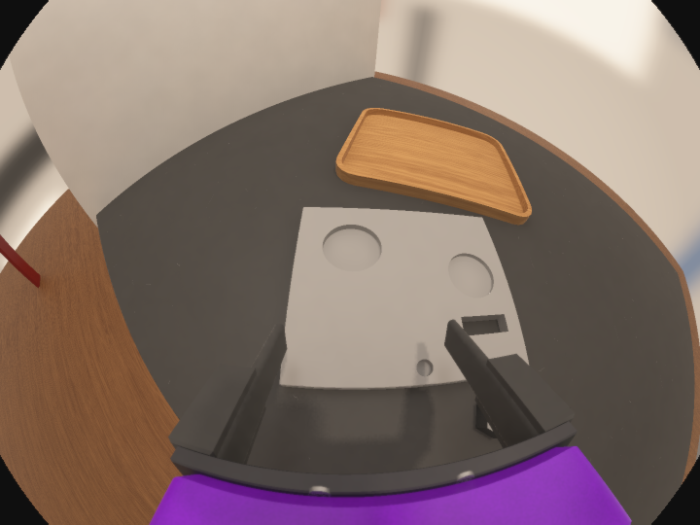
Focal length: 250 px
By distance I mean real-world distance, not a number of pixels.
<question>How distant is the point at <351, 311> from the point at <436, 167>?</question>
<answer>23.3cm</answer>
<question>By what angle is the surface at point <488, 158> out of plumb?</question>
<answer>90 deg</answer>
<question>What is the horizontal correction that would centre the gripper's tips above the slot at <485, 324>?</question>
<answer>9.9cm</answer>
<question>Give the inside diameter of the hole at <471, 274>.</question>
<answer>4.5cm</answer>
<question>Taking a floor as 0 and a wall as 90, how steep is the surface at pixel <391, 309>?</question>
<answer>0 deg</answer>
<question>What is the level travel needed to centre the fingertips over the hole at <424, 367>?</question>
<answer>4.4cm</answer>
